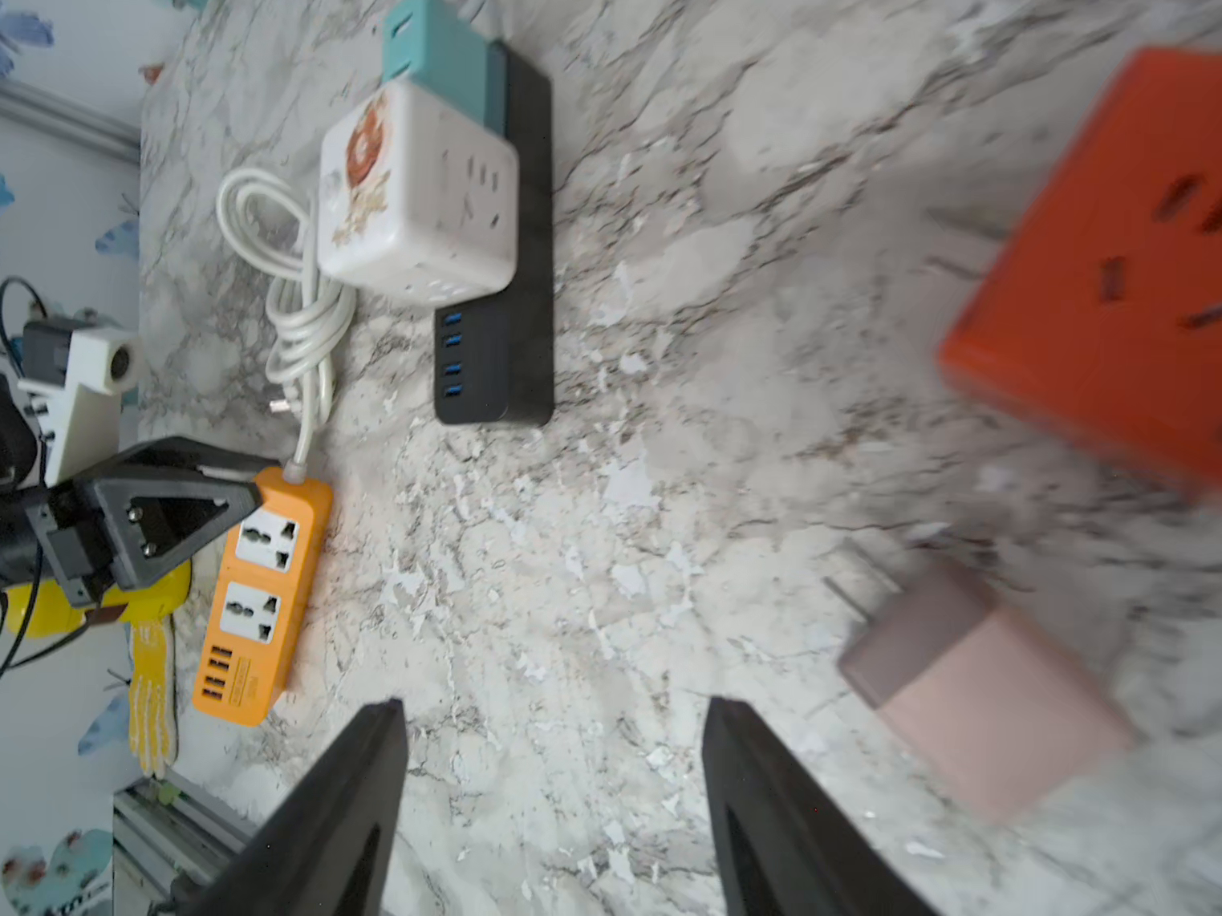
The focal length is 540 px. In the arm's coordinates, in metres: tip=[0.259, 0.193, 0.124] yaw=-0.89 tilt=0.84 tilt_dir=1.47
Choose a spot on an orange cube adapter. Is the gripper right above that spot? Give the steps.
Orange cube adapter: pixel (1139, 286)
Spot straight below the gripper: (759, 613)
Error right in the image ~ 0.087 m
Error up in the image ~ 0.075 m
Image right, in the arm's axes = (cos(yaw), sin(yaw)) = (cos(-0.89), sin(-0.89)) = (0.629, -0.777)
Image up, in the arm's axes = (-sin(yaw), cos(yaw)) = (0.777, 0.629)
Move = error right * image right + error up * image up = 0.087 * (0.629, -0.777) + 0.075 * (0.777, 0.629) = (0.113, -0.020) m
Goal = tip + move = (0.259, 0.193) + (0.113, -0.020) = (0.372, 0.173) m
Length of the move = sqrt(0.113**2 + (-0.020)**2) = 0.115 m
Lined up (within 0.02 m)? 0.115 >= 0.02, so no
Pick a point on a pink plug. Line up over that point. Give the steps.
Pink plug: pixel (974, 687)
Spot straight below the gripper: (759, 613)
Error right in the image ~ 0.059 m
Error up in the image ~ -0.003 m
Image right, in the arm's axes = (cos(yaw), sin(yaw)) = (cos(-0.89), sin(-0.89)) = (0.629, -0.777)
Image up, in the arm's axes = (-sin(yaw), cos(yaw)) = (0.777, 0.629)
Move = error right * image right + error up * image up = 0.059 * (0.629, -0.777) + (-0.003) * (0.777, 0.629) = (0.035, -0.048) m
Goal = tip + move = (0.259, 0.193) + (0.035, -0.048) = (0.294, 0.145) m
Length of the move = sqrt(0.035**2 + (-0.048)**2) = 0.059 m
Lined up already (within 0.02 m)? 0.059 >= 0.02, so no
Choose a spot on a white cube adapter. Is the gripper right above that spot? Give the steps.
White cube adapter: pixel (414, 194)
Spot straight below the gripper: (759, 613)
Error right in the image ~ -0.079 m
Error up in the image ~ 0.132 m
Image right, in the arm's axes = (cos(yaw), sin(yaw)) = (cos(-0.89), sin(-0.89)) = (0.629, -0.777)
Image up, in the arm's axes = (-sin(yaw), cos(yaw)) = (0.777, 0.629)
Move = error right * image right + error up * image up = -0.079 * (0.629, -0.777) + 0.132 * (0.777, 0.629) = (0.053, 0.144) m
Goal = tip + move = (0.259, 0.193) + (0.053, 0.144) = (0.312, 0.337) m
Length of the move = sqrt(0.053**2 + 0.144**2) = 0.153 m
Lined up (within 0.02 m)? 0.153 >= 0.02, so no
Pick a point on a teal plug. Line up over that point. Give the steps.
Teal plug: pixel (439, 44)
Spot straight below the gripper: (759, 613)
Error right in the image ~ -0.087 m
Error up in the image ~ 0.195 m
Image right, in the arm's axes = (cos(yaw), sin(yaw)) = (cos(-0.89), sin(-0.89)) = (0.629, -0.777)
Image up, in the arm's axes = (-sin(yaw), cos(yaw)) = (0.777, 0.629)
Move = error right * image right + error up * image up = -0.087 * (0.629, -0.777) + 0.195 * (0.777, 0.629) = (0.097, 0.190) m
Goal = tip + move = (0.259, 0.193) + (0.097, 0.190) = (0.356, 0.383) m
Length of the move = sqrt(0.097**2 + 0.190**2) = 0.213 m
Lined up already (within 0.02 m)? 0.213 >= 0.02, so no
